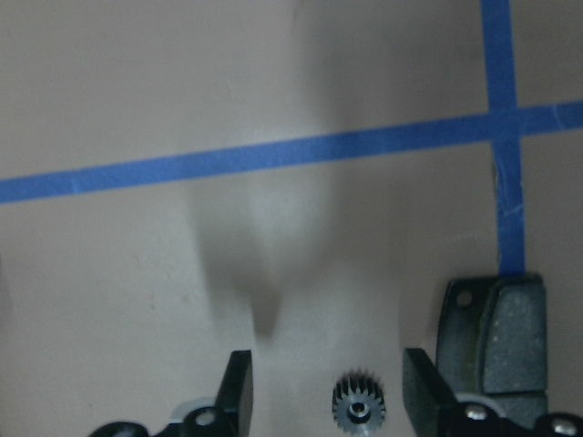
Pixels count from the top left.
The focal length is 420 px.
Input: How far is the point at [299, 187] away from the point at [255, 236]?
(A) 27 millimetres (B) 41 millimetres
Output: (A)
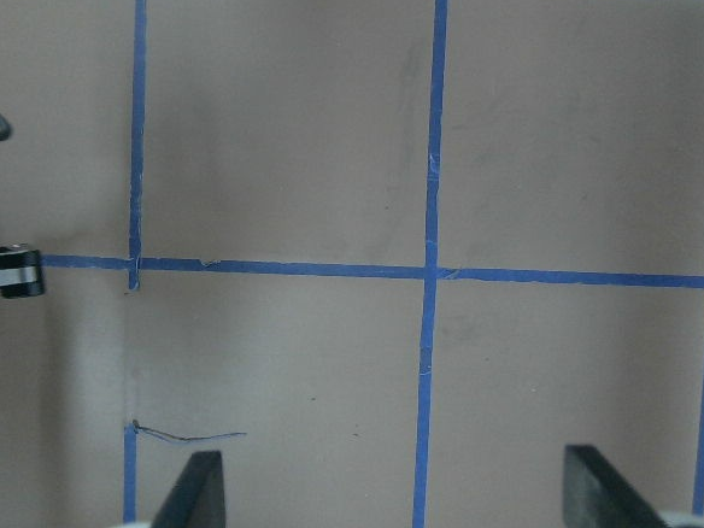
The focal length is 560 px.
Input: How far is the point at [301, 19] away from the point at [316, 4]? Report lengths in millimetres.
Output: 17 millimetres
